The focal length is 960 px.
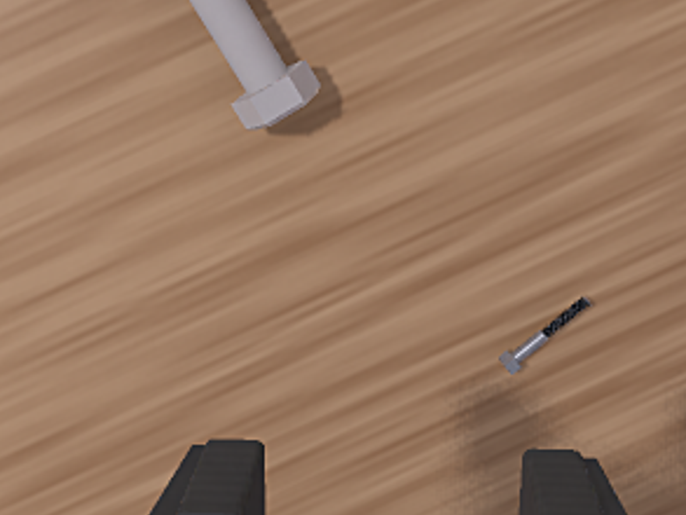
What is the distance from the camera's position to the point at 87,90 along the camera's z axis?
242 mm

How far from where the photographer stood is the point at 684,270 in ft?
0.893

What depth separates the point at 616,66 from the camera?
253mm

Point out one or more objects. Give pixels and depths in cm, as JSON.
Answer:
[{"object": "bolt", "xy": [542, 338], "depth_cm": 26.9}]

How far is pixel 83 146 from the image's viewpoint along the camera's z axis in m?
0.246

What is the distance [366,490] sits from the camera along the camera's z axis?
11.15 inches

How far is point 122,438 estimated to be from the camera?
271mm

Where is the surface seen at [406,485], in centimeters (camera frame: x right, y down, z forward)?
(1.9, 6.7, 28.4)

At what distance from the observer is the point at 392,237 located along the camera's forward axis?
0.856 feet

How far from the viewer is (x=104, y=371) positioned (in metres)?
0.265
